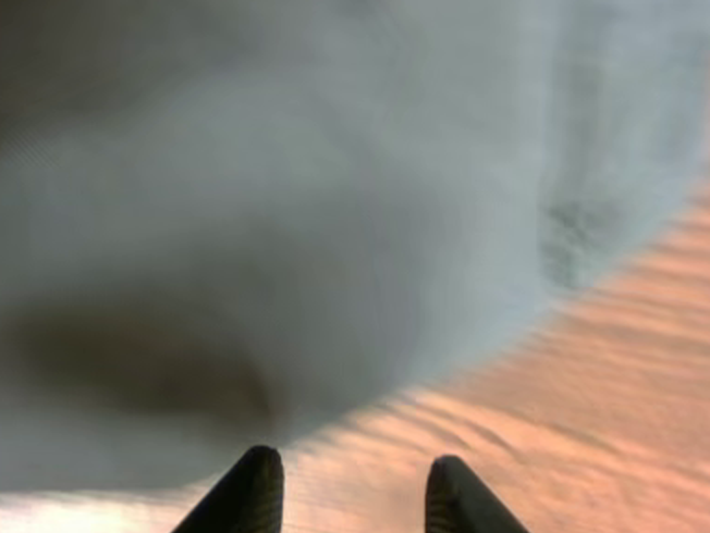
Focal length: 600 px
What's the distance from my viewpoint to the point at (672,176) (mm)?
about 199 mm
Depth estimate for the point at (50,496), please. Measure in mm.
about 181 mm
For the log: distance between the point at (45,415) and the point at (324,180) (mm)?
about 104 mm
